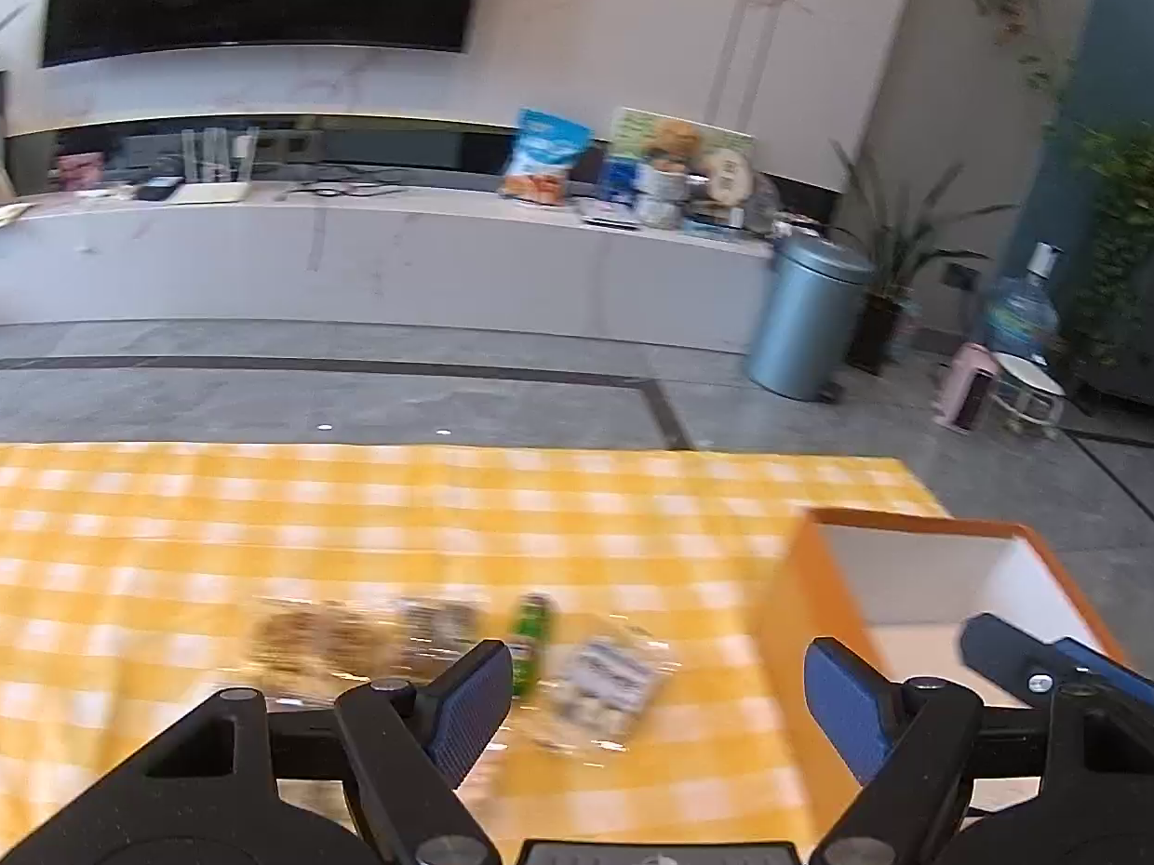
Confirm or deny: the metal bin @ x=808, y=313 is wider than 100 millimeters.
yes
Of the metal bin @ x=808, y=313 and the yellow checked tablecloth @ x=190, y=535, which has the smaller depth?
the yellow checked tablecloth
Depth of the orange box @ x=793, y=609 from the viewer, in mm?
436 millimeters
Which of the white TV bench @ x=375, y=256 and the small green packet @ x=531, y=638 is at the greater distance from the camera?
the white TV bench
